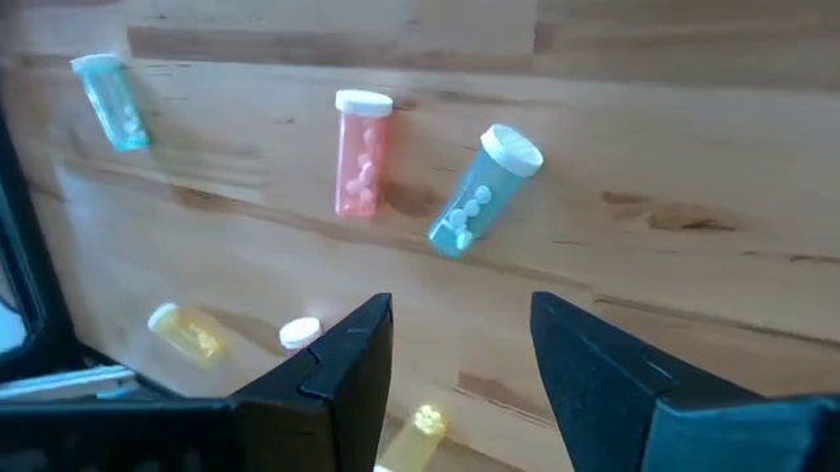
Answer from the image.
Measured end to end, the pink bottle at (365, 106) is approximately 2.6 inches.
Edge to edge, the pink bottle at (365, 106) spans 0.9 inches.
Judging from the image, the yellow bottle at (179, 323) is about 2.6 inches long.
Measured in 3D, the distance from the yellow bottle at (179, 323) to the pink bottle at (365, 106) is 11.0 inches.
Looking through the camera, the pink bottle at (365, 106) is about 8.0 inches away.
